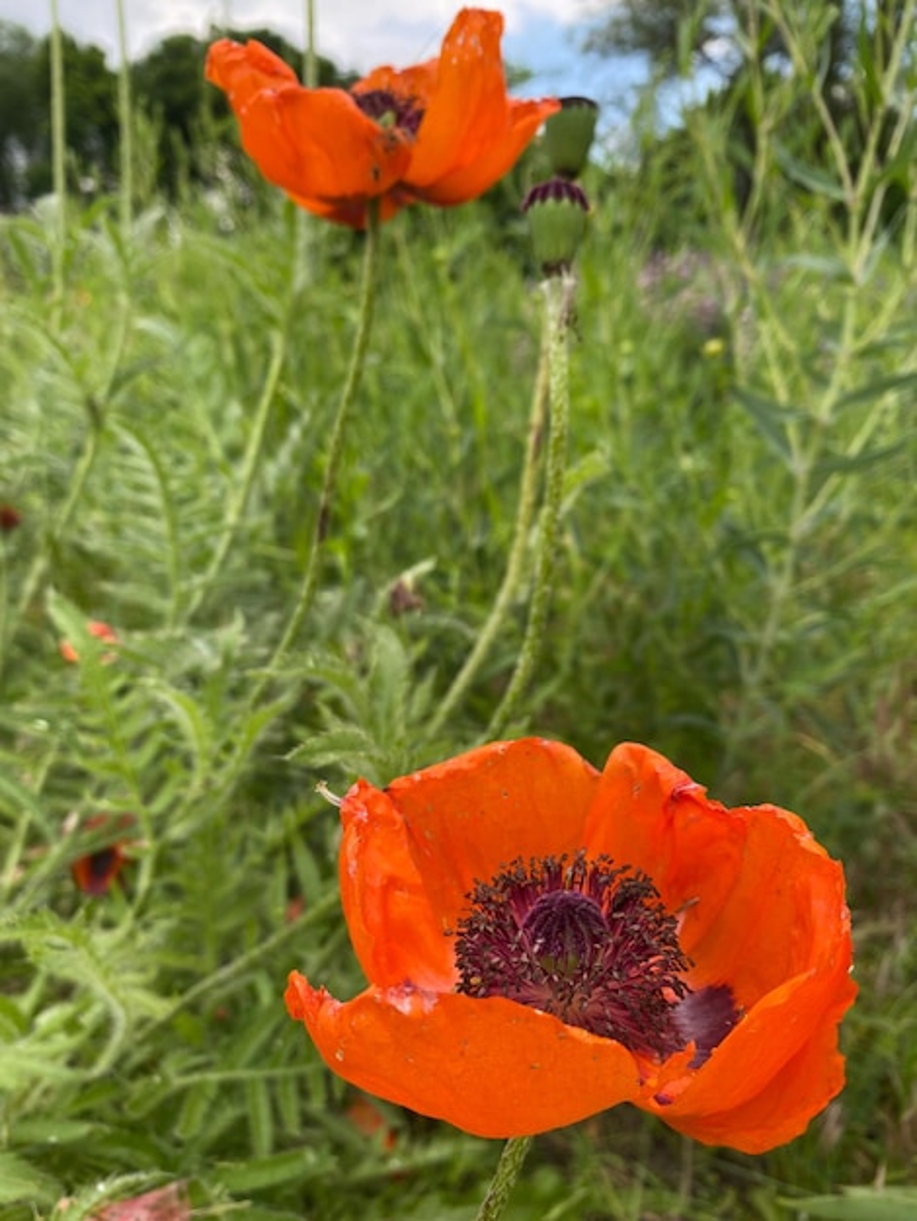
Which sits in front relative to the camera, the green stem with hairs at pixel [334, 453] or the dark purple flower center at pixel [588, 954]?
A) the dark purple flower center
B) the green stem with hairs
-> A
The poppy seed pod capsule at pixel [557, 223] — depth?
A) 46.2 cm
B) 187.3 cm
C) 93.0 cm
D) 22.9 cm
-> A
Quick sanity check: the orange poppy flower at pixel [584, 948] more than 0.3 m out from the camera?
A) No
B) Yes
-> B
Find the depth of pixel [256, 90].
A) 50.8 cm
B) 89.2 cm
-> A
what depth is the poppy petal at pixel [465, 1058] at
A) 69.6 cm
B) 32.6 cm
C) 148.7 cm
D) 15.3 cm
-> B
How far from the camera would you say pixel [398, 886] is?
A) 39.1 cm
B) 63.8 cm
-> A
